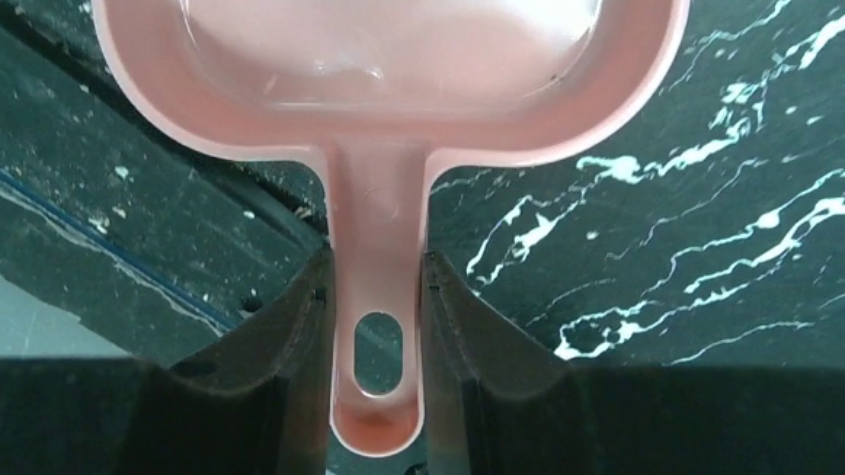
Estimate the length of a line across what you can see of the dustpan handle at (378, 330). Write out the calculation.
Actual span ≈ 8.0 cm
Opposite edges: (378, 141), (378, 455)
Apparent span = 455 - 141 = 314 px
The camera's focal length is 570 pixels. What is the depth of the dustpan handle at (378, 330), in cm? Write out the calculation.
Distance = focal length · actual span / apparent span = 570 · 8.0 / 314 = 14.5 cm
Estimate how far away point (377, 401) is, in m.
0.15
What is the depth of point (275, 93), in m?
0.16
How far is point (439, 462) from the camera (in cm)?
9.5
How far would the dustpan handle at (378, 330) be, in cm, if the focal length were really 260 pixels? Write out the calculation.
Distance = focal length · actual span / apparent span = 260 · 8.0 / 314 = 6.6 cm
